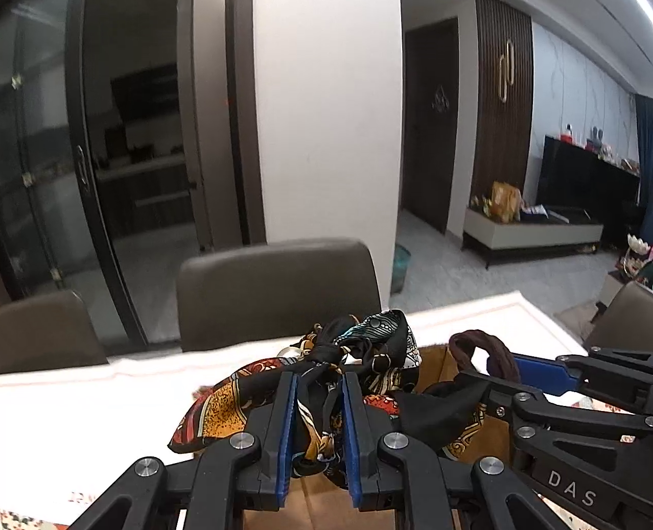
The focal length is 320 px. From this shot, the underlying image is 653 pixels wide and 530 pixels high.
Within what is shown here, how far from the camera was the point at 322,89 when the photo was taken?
3.575 feet

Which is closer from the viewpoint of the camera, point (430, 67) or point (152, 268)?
point (152, 268)

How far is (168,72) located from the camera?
2.462m

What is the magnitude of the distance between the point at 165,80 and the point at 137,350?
8.748 ft

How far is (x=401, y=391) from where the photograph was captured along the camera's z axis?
0.130 m

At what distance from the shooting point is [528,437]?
7.8 centimetres

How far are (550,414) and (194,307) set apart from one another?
54.6cm

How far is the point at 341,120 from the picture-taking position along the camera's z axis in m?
1.167

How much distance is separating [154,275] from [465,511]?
2580mm

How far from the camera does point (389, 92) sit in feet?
3.775

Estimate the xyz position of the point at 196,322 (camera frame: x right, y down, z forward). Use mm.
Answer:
(-235, 100, 528)

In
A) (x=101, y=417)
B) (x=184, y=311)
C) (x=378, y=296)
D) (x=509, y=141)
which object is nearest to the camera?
(x=101, y=417)

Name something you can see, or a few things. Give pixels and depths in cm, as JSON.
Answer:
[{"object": "patterned silk scarf", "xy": [230, 404], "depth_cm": 11.6}]

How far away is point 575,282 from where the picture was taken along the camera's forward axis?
216.9 centimetres

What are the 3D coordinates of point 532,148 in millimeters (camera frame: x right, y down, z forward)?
(1898, -1144, 2328)

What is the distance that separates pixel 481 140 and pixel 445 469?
267.6 cm

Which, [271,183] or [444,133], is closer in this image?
[271,183]

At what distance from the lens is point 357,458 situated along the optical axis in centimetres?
6.7
